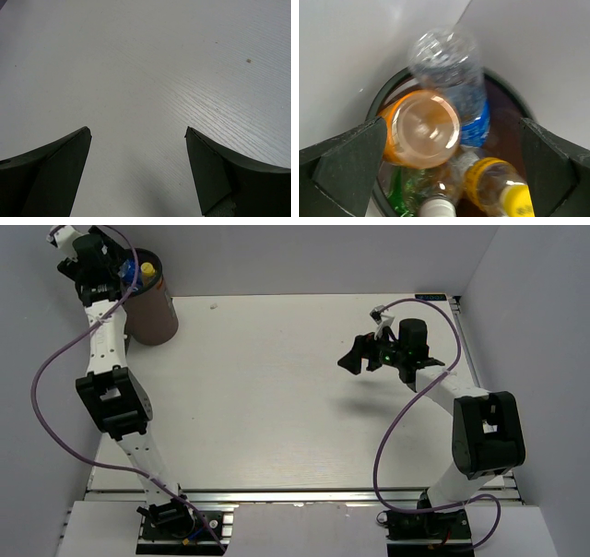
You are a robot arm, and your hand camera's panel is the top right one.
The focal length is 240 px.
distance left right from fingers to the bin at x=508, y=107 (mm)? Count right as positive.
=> 63
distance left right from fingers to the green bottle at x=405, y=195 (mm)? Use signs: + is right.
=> -42
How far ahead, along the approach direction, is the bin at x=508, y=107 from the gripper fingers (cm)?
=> 8.8
